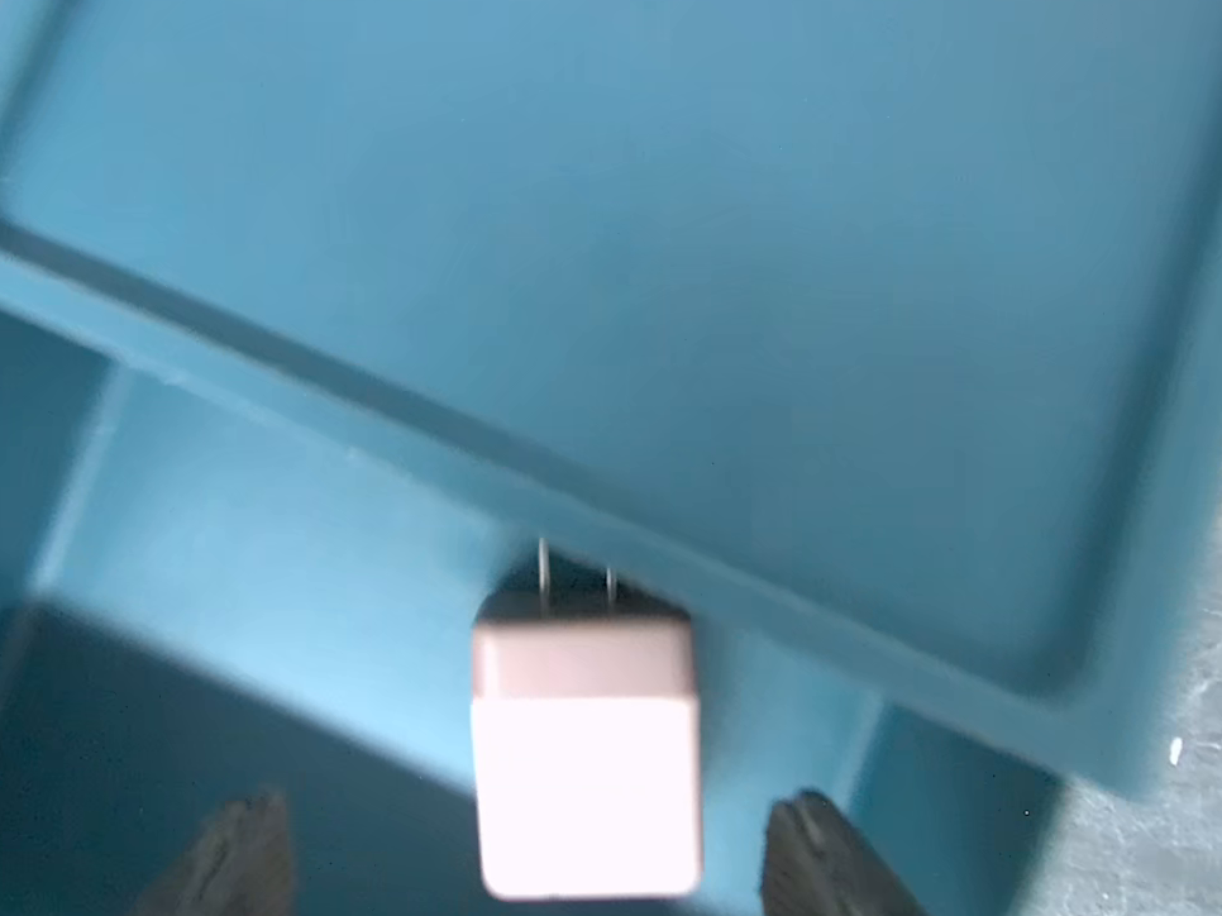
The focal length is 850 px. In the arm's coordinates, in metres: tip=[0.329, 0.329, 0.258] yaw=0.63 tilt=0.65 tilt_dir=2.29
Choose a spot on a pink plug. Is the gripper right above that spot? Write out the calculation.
Pink plug: at (585, 781)
Going straight down, the gripper lands at: (551, 726)
Offset right in the image ≈ 0.006 m
Offset up in the image ≈ -0.009 m
Image right, in the arm's axes = (cos(yaw), sin(yaw)) = (cos(0.63), sin(0.63)) = (0.808, 0.589)
Image up, in the arm's axes = (-sin(yaw), cos(yaw)) = (-0.589, 0.808)
Move = offset right × image right + offset up × image up = 0.006 × (0.808, 0.589) + (-0.009) × (-0.589, 0.808) = (0.010, -0.004) m
Goal = tip + move = (0.329, 0.329) + (0.010, -0.004) = (0.339, 0.325) m
Distance to move = √(0.010² + (-0.004)²) = 0.011 m
Lined up (within 0.02 m)? 0.011 < 0.02, so yes
